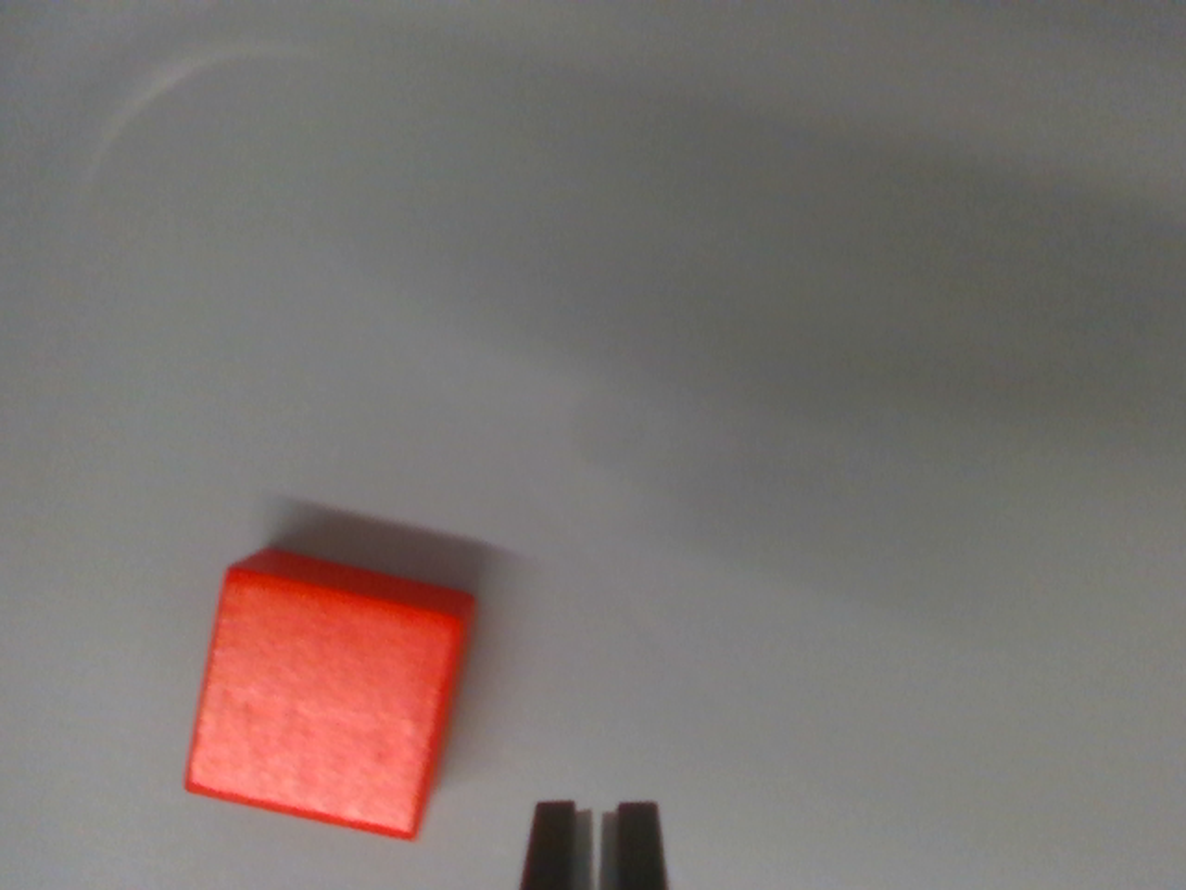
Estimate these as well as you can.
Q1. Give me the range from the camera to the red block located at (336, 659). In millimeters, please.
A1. 210 mm

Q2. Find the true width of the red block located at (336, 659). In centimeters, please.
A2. 4 cm

